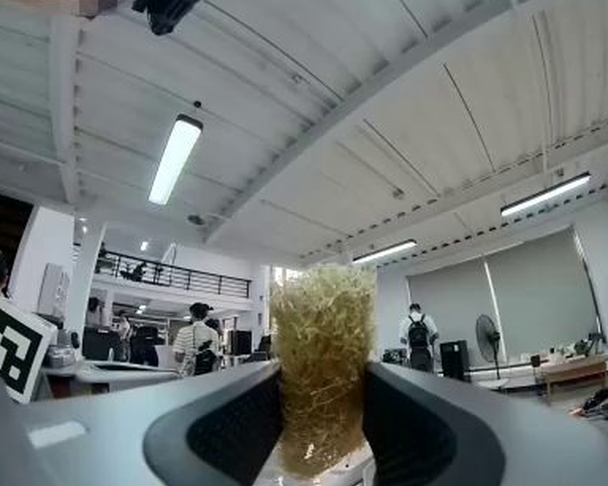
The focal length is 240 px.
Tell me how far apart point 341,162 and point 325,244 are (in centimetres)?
205.1

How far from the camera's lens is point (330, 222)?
334.9 centimetres

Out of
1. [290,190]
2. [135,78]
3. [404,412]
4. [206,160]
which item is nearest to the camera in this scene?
[404,412]

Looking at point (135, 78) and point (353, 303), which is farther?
point (135, 78)

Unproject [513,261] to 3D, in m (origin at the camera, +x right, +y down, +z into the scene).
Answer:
(3.572, 0.323, 3.192)

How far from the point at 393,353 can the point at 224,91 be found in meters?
4.901

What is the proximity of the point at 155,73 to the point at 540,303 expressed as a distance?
538.4 centimetres

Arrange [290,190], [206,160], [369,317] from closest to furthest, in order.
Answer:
[369,317], [206,160], [290,190]

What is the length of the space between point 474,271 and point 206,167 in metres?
4.544

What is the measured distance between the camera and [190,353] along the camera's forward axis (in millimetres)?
2706

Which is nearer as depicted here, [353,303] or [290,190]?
[353,303]

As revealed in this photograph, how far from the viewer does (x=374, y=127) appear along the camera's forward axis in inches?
70.58

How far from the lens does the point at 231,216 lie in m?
2.768

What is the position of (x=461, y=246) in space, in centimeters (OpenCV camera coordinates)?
(296.9, 5.5, 394.6)

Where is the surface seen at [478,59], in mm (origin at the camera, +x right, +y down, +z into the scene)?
(1140, -1251, 1114)

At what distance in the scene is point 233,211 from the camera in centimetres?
276.9

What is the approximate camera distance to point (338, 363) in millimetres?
86

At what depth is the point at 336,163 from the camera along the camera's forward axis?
2.228 m

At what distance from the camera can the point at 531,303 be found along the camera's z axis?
9.187 feet

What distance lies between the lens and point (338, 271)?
3.66 inches

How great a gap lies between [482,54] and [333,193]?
6.405ft

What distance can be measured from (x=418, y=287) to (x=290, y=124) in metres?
4.197

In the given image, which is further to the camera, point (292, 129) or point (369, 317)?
point (292, 129)
